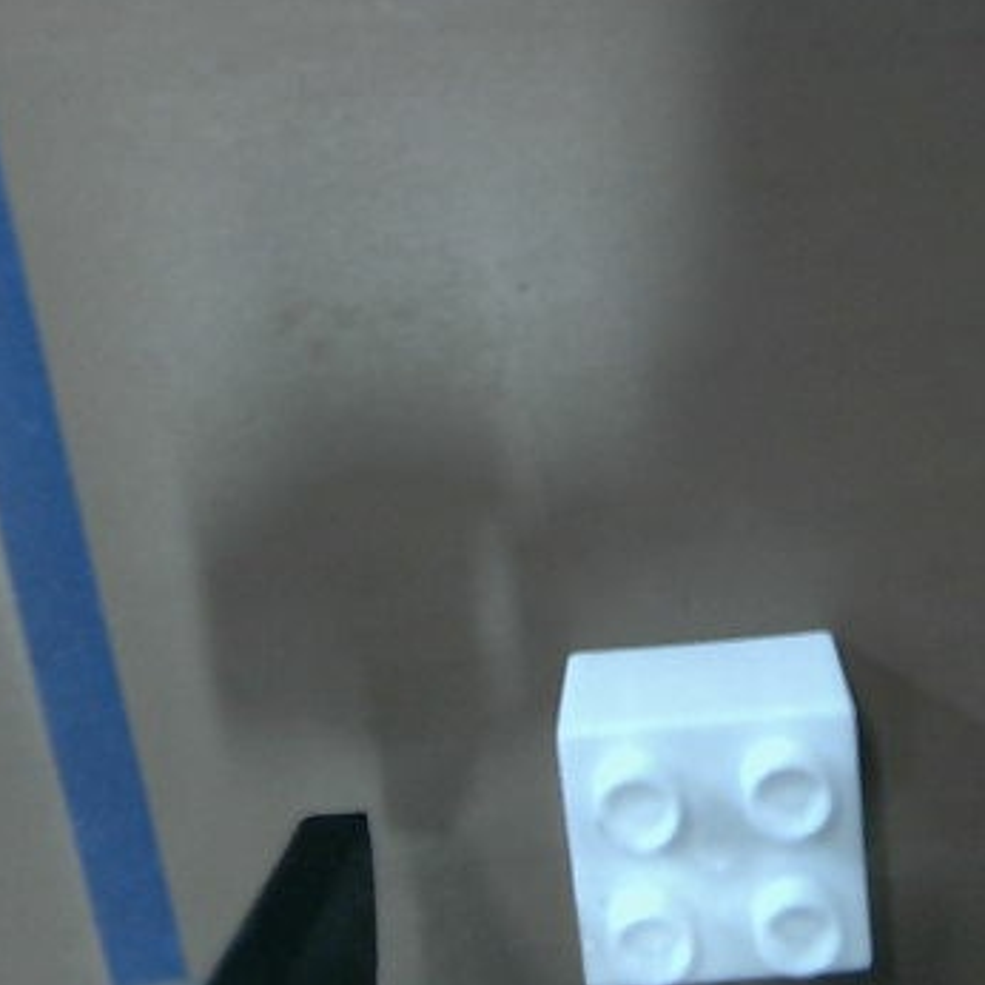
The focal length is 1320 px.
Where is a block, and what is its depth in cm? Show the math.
Location: (707, 752)
Endpoints: (567, 825), (862, 800)
Apparent size = √((862 − 567)² + (825 − 800)²) = 296 px
True size ≈ 3.2 cm
Distance = focal length × true size / apparent size = 1320 × 3.2 / 296 = 14.3 cm
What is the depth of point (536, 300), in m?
0.149
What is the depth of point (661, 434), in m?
0.152
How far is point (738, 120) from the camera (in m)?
0.145
